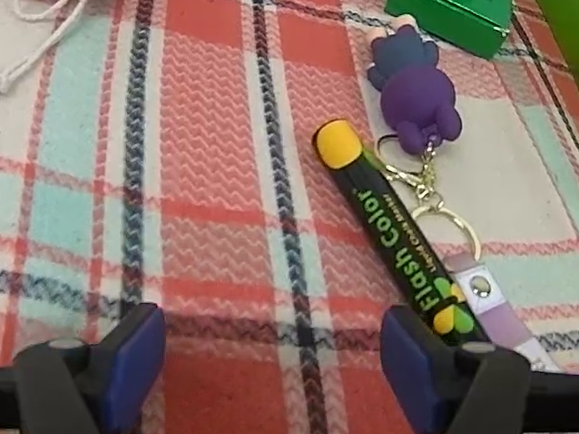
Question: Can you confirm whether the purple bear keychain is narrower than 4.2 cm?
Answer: Yep.

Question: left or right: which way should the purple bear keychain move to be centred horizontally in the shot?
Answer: Left.

